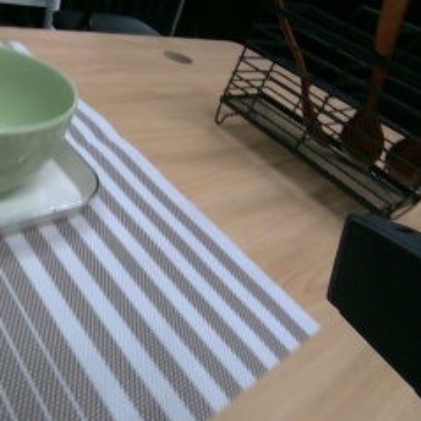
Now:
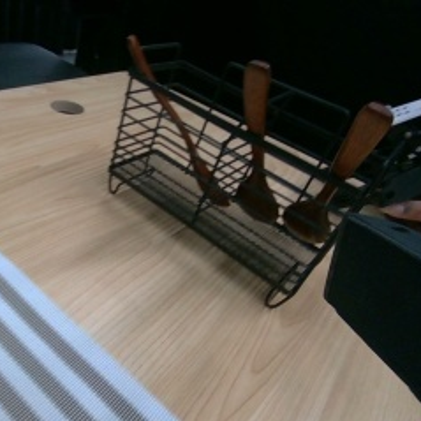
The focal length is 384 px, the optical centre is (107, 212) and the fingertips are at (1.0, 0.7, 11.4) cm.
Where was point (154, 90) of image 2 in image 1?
[284, 18]
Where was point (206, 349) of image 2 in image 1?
[297, 244]
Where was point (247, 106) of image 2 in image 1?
[381, 23]
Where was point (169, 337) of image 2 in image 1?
[265, 227]
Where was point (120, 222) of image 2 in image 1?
[224, 144]
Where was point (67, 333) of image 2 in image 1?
[180, 203]
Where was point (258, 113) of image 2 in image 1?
[391, 31]
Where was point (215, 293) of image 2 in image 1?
[308, 210]
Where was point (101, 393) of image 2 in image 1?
[207, 245]
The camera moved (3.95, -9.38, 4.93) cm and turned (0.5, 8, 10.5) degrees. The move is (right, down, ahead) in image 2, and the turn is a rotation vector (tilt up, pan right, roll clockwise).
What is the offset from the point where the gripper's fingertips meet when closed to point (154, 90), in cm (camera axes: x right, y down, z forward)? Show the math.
In image 1: (284, 18)
Lens distortion: small
With the camera's turn undone = (284, 18) rotated by (-0.5, -8, -10.5) degrees = (187, 8)
Disparity in y = 8 - 90 = -82 px
Pixels from centre = 8 - 212 = -204 px
Depth = (focal length * move down - pixels from centre * move ahead) / disparity = (384 * (-9.38) - (-204) * 4.93) / (-82) = (-3601.92 - (-1005.72)) / (-82) = -2596.2 / (-82) = 31.7 cm
Right of the camera = (x - centre x) * depth / focal length = (154 - 107) * 31.7 / 384 = 3.9 cm
Down from the camera = (y - centre y) * depth / focal length = (90 - 212) * 31.7 / 384 = -10.1 cm
Offset = (right, down, depth) - fingertips = (3.9, -10.1, 31.7) - (1.0, 0.7, 11.4) = (2.9, -10.8, 20.3) cm
Would the fingertips close on that exact spot? no
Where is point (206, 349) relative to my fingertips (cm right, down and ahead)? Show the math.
In image 1: (297, 244)
Lens distortion: small
With the camera's turn undone = (297, 244) rotated by (-0.5, -8, -10.5) degrees = (237, 217)
Disparity in y = 217 - 349 = -132 px
Pixels from centre = 217 - 212 = 5 px
Depth = (focal length * move down - pixels from centre * move ahead) / disparity = (384 * (-9.38) - 5 * 4.93) / (-132) = (-3601.92 - 24.65) / (-132) = -3626.57 / (-132) = 27.5 cm
Right of the camera = (x - centre x) * depth / focal length = (206 - 107) * 27.5 / 384 = 7.1 cm
Down from the camera = (y - centre y) * depth / focal length = (349 - 212) * 27.5 / 384 = 9.8 cm
Offset = (right, down, depth) - fingertips = (7.1, 9.8, 27.5) - (1.0, 0.7, 11.4) = (6.1, 9.1, 16.1) cm
Would the fingertips close on that exact spot? no
